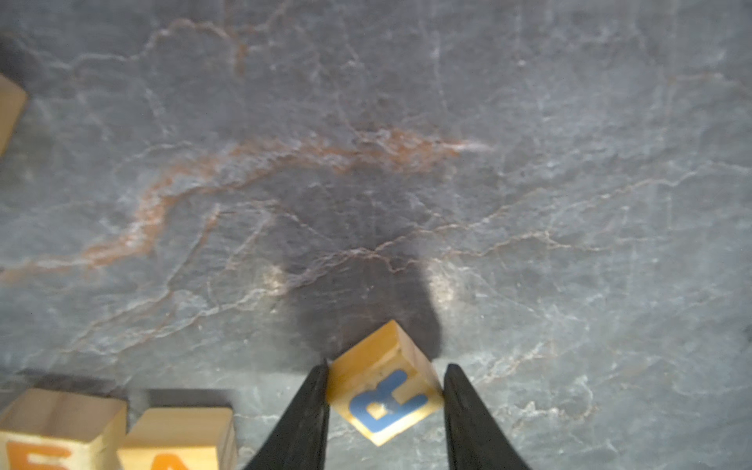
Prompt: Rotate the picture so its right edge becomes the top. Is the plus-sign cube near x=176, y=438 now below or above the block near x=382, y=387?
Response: Below

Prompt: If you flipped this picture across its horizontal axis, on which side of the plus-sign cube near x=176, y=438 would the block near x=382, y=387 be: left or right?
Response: Right

